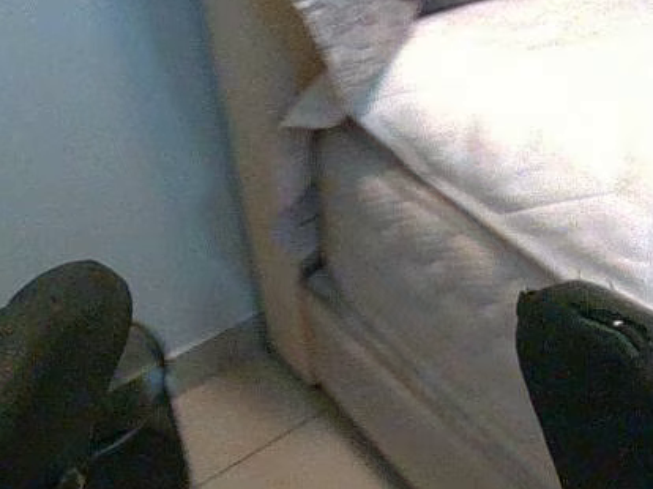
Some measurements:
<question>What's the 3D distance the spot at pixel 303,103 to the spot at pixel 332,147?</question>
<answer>3.4 inches</answer>
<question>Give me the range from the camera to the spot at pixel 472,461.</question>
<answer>29.0 inches</answer>
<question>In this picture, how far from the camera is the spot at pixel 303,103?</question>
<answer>24.5 inches</answer>
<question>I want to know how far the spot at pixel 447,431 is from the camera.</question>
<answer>29.7 inches</answer>
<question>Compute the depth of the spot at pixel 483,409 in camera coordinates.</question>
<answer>25.8 inches</answer>
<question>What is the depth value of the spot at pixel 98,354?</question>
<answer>3.3 inches</answer>
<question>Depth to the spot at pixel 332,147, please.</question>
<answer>27.4 inches</answer>
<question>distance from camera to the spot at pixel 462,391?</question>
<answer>26.7 inches</answer>
